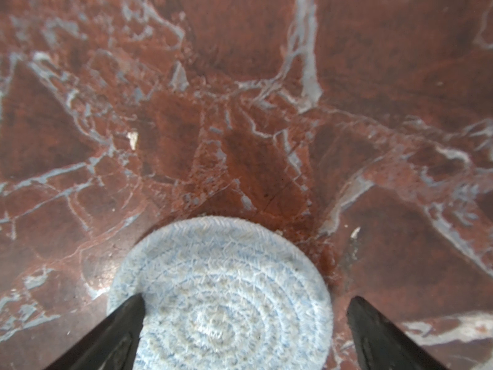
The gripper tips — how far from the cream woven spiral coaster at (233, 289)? 9 mm.
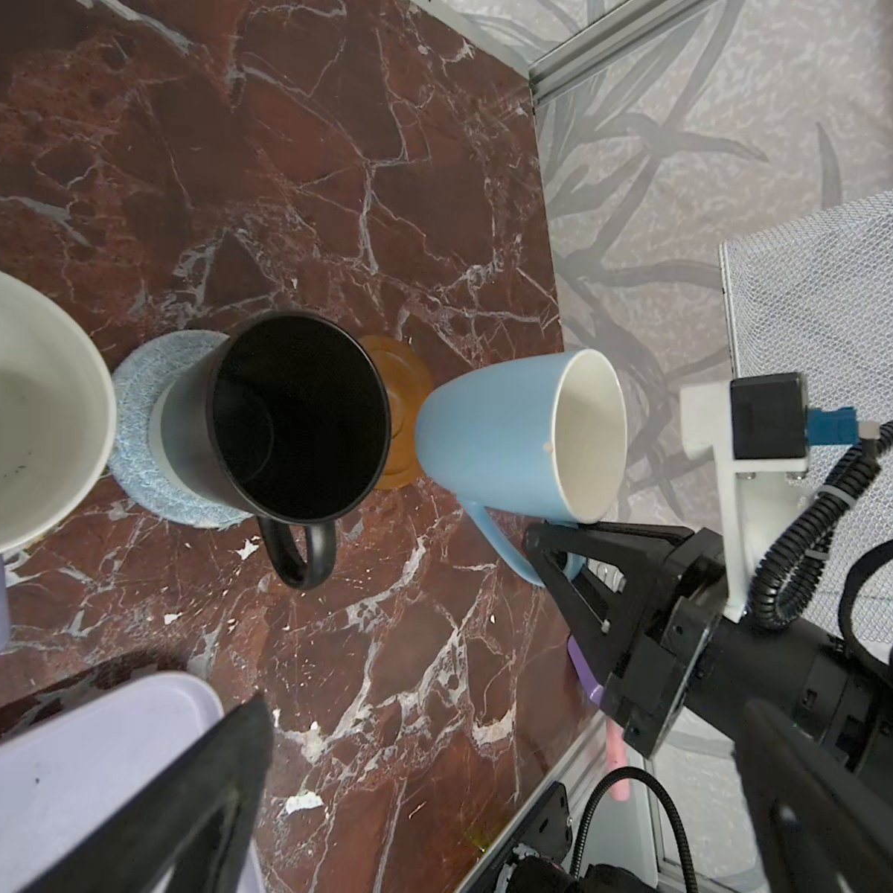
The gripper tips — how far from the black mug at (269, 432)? 263 mm.
